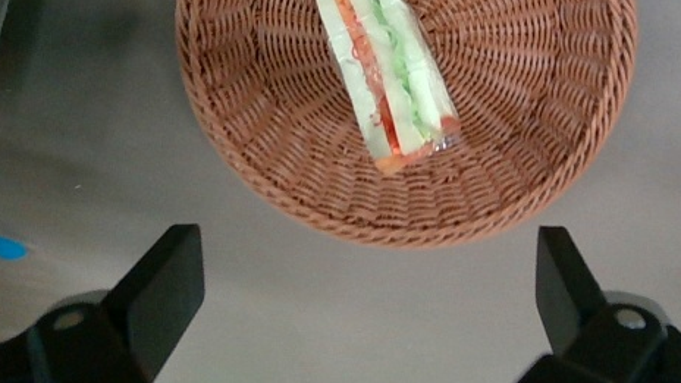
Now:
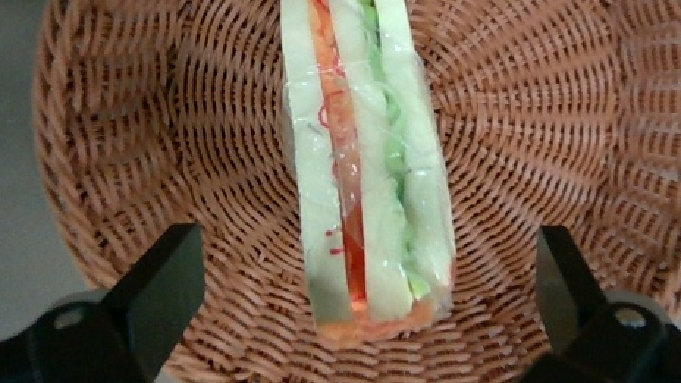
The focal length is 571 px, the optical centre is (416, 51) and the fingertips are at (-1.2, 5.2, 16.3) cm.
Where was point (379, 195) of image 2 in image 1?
[394, 90]
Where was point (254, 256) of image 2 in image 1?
[340, 150]
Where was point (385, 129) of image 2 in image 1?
[390, 53]
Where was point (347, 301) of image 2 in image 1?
[389, 148]
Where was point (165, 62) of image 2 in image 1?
[251, 41]
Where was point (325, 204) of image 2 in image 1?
[365, 101]
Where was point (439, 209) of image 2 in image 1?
[430, 90]
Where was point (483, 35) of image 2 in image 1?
out of view
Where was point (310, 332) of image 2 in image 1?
[388, 189]
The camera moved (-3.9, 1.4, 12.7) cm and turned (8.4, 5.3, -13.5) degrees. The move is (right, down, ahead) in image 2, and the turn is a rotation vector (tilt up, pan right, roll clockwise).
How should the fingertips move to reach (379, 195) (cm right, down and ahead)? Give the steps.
Same point in image 1: (394, 90)
Lens distortion: small
With the camera's turn undone = (394, 90) rotated by (-8.4, -5.3, 13.5) degrees = (321, 163)
Parallax in x = 321 - 379 = -58 px
Pixels from centre = 321 - 416 = -95 px
Depth = (focal length * move right - pixels from centre * move ahead) / parallax = (571 * (-3.9) - (-95) * 12.7) / (-58) = (-2226.9 - (-1206.5)) / (-58) = -1020.4 / (-58) = 17.6 cm
Right of the camera = (x - centre x) * depth / focal length = (379 - 416) * 17.6 / 571 = -1.1 cm
Down from the camera = (y - centre y) * depth / focal length = (195 - 51) * 17.6 / 571 = 4.4 cm
From the fingertips = (right, down, depth) - fingertips = (-1.1, 4.4, 17.6) - (-1.2, 5.2, 16.3) = (0.1, -0.8, 1.3) cm
Would the fingertips close on that exact spot? maybe
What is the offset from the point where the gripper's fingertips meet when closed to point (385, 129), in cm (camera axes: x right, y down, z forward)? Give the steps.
Same point in image 1: (390, 53)
Lens distortion: small
With the camera's turn undone = (390, 53) rotated by (-8.4, -5.3, 13.5) degrees = (327, 124)
Parallax in x = 327 - 385 = -58 px
Pixels from centre = 327 - 416 = -89 px
Depth = (focal length * move right - pixels from centre * move ahead) / parallax = (571 * (-3.9) - (-89) * 12.7) / (-58) = (-2226.9 - (-1130.3)) / (-58) = -1096.6 / (-58) = 18.9 cm
Right of the camera = (x - centre x) * depth / focal length = (385 - 416) * 18.9 / 571 = -1.0 cm
Down from the camera = (y - centre y) * depth / focal length = (129 - 51) * 18.9 / 571 = 2.6 cm
From the fingertips = (right, down, depth) - fingertips = (-1.0, 2.6, 18.9) - (-1.2, 5.2, 16.3) = (0.2, -2.6, 2.6) cm
Would the fingertips close on that exact spot? no
